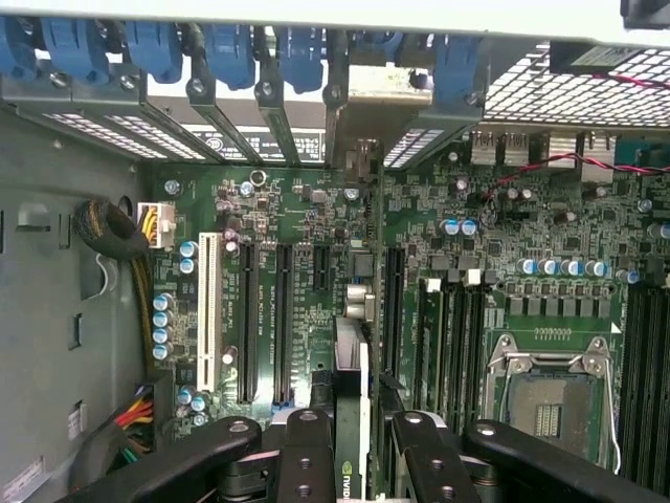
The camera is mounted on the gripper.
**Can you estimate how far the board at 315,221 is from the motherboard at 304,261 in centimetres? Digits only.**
2.3

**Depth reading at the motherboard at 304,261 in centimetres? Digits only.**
23.4

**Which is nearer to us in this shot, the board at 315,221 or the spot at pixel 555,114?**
spot at pixel 555,114

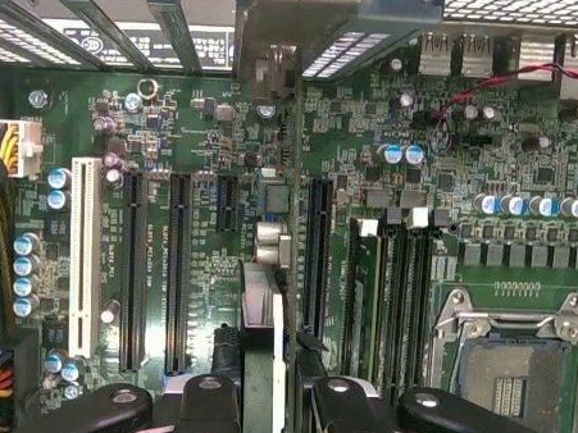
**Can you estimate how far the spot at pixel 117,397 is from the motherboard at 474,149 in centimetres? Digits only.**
19.3

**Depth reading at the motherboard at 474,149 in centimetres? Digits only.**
23.5

